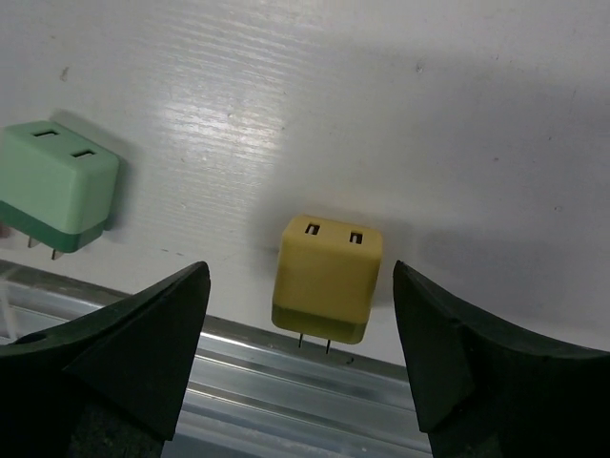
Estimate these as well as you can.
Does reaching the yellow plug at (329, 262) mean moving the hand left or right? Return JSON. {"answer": "right"}
